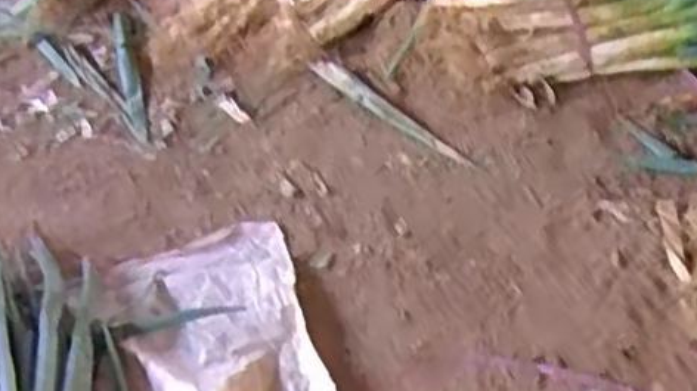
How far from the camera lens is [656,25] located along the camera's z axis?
4.622ft

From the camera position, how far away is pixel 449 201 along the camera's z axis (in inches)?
48.88

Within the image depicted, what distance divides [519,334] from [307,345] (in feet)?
0.783

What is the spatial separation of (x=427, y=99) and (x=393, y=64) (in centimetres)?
10.1

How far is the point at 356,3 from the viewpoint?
1.524m

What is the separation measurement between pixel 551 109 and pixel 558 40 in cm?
10.9

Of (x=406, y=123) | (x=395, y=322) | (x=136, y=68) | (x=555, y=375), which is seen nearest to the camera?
(x=555, y=375)

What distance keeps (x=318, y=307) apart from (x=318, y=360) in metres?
0.090

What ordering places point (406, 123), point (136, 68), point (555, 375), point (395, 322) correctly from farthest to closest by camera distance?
1. point (136, 68)
2. point (406, 123)
3. point (395, 322)
4. point (555, 375)

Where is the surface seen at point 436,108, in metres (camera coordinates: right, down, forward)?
(0.132, -0.131, 1.436)

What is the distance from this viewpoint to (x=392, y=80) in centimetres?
149.9

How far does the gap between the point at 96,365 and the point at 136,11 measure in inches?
31.97

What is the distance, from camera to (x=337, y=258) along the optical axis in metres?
1.196

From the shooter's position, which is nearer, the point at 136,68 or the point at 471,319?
the point at 471,319

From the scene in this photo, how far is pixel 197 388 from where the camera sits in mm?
1000

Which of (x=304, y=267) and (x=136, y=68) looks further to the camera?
(x=136, y=68)

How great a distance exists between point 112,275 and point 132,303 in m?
0.048

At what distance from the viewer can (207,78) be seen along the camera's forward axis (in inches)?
59.69

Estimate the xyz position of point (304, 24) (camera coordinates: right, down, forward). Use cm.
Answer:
(-7.0, -27.7, 154.4)

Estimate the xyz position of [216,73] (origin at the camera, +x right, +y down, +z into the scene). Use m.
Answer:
(-0.206, -0.192, 1.501)

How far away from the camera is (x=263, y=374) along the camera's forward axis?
107.0cm

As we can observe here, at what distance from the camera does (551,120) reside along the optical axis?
1.391m
